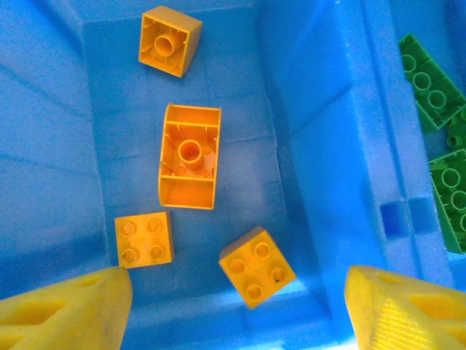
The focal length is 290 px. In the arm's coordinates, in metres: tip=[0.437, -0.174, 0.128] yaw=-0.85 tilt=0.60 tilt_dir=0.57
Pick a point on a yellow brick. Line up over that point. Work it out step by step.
Yellow brick: at (253, 262)
Going straight down, the gripper lands at: (225, 253)
Gap right in the picture: about 0.014 m
Gap up in the picture: about -0.005 m
Picture right, in the arm's axes = (cos(yaw), sin(yaw)) = (cos(-0.85), sin(-0.85)) = (0.660, -0.751)
Picture up, in the arm's axes = (-sin(yaw), cos(yaw)) = (0.751, 0.660)
Move = gap right * picture right + gap up * picture up = 0.014 * (0.660, -0.751) + (-0.005) * (0.751, 0.660) = (0.005, -0.014) m
Target = tip + move = (0.437, -0.174) + (0.005, -0.014) = (0.442, -0.188) m
Distance to move = sqrt(0.005^2 + (-0.014)^2) = 0.015 m
Lined up before moving (within 0.02 m)? 0.015 < 0.02, so yes
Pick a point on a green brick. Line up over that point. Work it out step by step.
Green brick: at (440, 101)
Going straight down, the gripper lands at: (225, 253)
Gap right in the picture: about 0.149 m
Gap up in the picture: about 0.097 m
Picture right, in the arm's axes = (cos(yaw), sin(yaw)) = (cos(-0.85), sin(-0.85)) = (0.660, -0.751)
Picture up, in the arm's axes = (-sin(yaw), cos(yaw)) = (0.751, 0.660)
Move = gap right * picture right + gap up * picture up = 0.149 * (0.660, -0.751) + 0.097 * (0.751, 0.660) = (0.171, -0.048) m
Target = tip + move = (0.437, -0.174) + (0.171, -0.048) = (0.608, -0.222) m
Distance to move = sqrt(0.171^2 + (-0.048)^2) = 0.178 m
Lined up before moving (within 0.02 m)? 0.178 >= 0.02, so no
